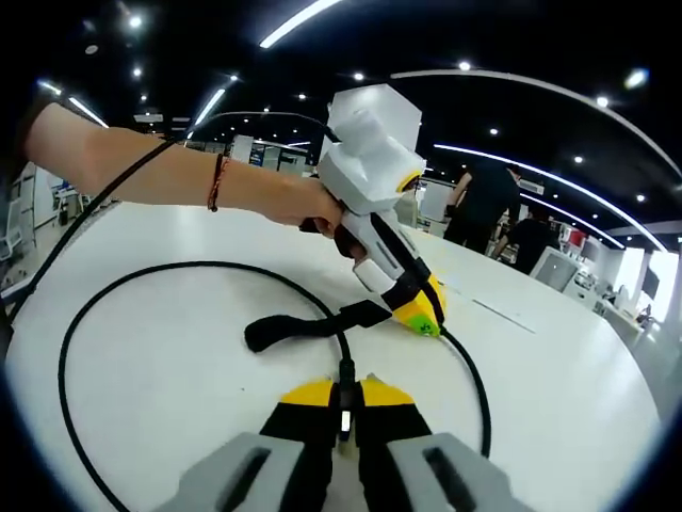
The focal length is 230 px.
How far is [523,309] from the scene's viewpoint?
0.998ft

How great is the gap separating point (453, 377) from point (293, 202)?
0.653 ft

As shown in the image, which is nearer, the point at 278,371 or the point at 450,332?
the point at 278,371

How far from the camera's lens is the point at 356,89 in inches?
95.42

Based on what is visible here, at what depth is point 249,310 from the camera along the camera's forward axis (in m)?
0.176

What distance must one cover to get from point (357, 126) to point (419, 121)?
3.606 metres

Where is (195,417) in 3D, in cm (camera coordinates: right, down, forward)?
(-7.4, 7.3, 7.6)

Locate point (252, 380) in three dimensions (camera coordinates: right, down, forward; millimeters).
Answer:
(-54, 64, 112)

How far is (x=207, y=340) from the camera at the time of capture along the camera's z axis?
0.425 feet

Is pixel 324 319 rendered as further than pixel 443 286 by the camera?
No

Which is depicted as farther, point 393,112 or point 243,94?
point 243,94

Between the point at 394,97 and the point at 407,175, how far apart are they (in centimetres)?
317.0

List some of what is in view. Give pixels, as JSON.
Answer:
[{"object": "black cable", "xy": [159, 269]}]

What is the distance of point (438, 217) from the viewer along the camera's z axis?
2.177m

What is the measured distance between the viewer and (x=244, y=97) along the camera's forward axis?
3.206 metres

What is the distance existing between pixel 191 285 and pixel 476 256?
0.809 m

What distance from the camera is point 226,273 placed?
22.7 cm

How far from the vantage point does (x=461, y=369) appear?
0.501ft
